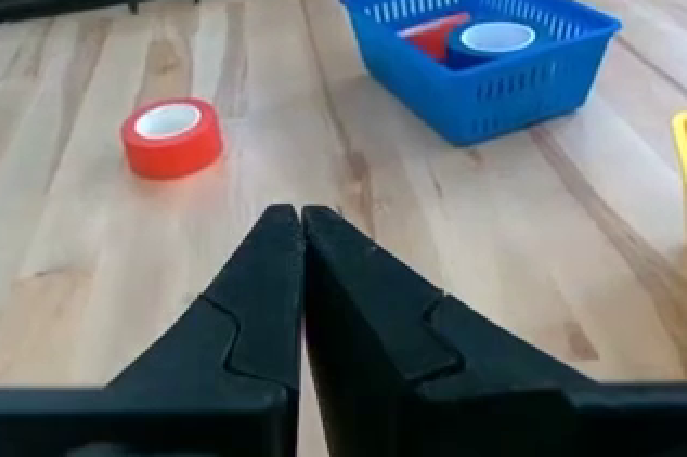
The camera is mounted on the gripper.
I'd like the distance from the camera to the red roll at 170,131.

44.8cm

I'd like to know the width of the red roll at 170,131.

5.9cm

